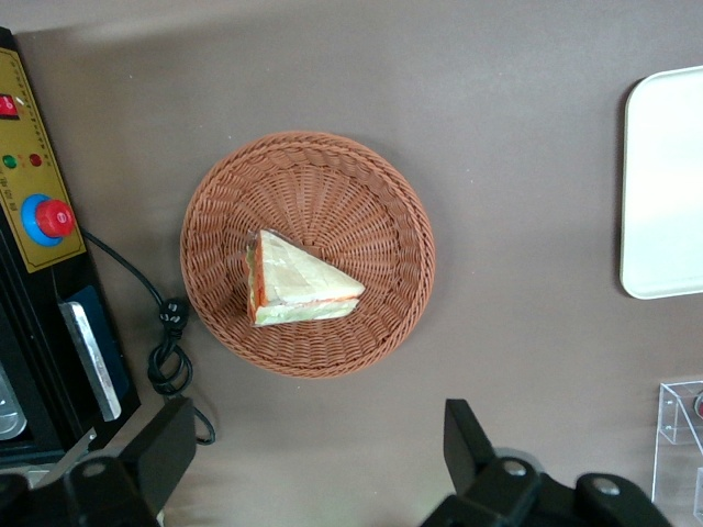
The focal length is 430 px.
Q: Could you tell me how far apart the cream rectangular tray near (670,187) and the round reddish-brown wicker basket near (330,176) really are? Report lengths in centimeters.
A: 40.1
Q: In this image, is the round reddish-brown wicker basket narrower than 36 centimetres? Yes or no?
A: Yes.
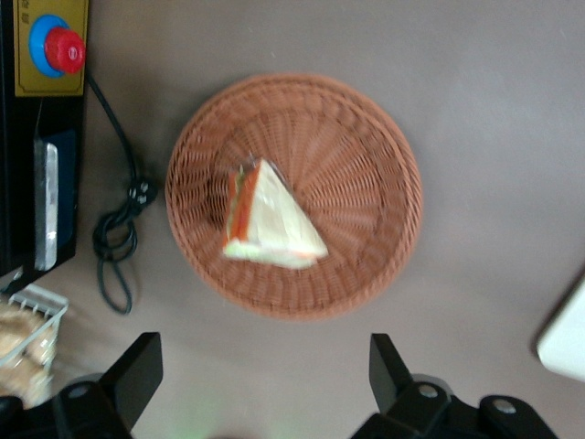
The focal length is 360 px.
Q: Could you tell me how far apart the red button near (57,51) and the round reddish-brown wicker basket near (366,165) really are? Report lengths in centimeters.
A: 32.8
